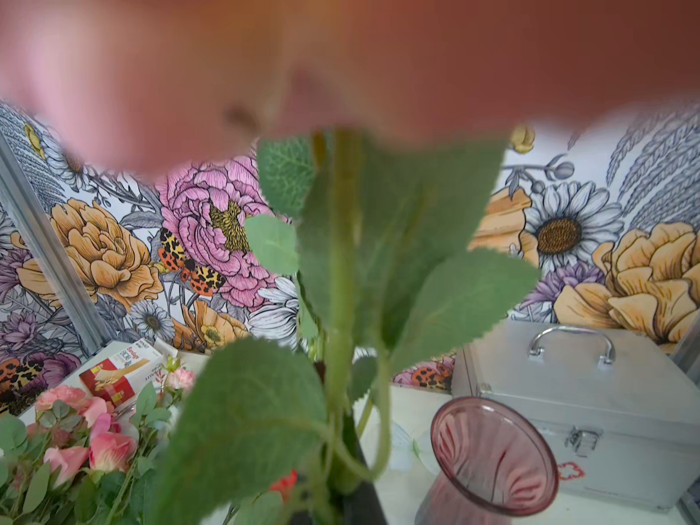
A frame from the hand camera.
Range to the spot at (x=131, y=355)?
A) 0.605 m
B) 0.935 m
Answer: A
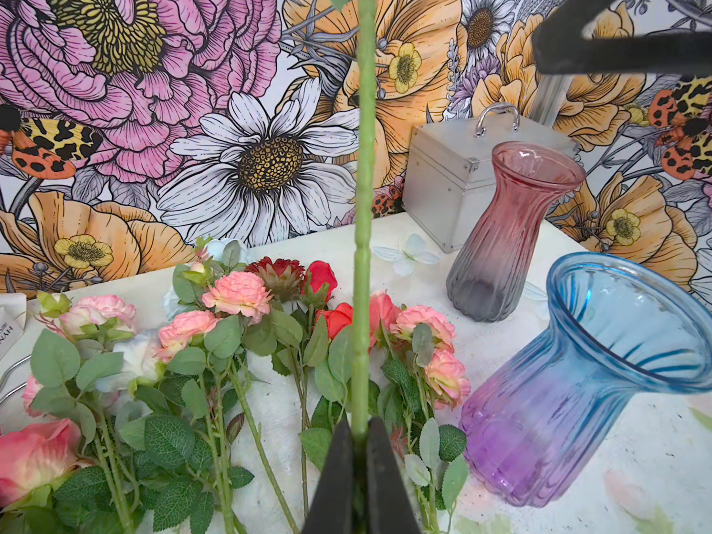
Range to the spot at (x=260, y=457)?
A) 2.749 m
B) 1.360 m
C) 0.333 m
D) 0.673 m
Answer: C
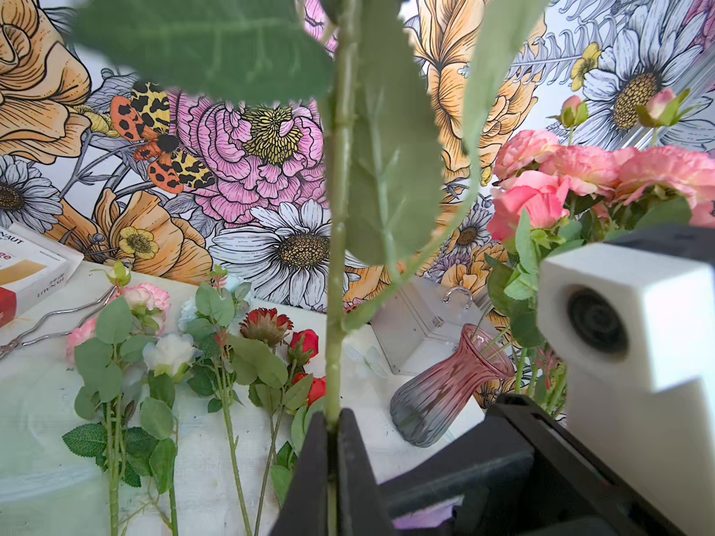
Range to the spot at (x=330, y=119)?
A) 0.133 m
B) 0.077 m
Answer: B
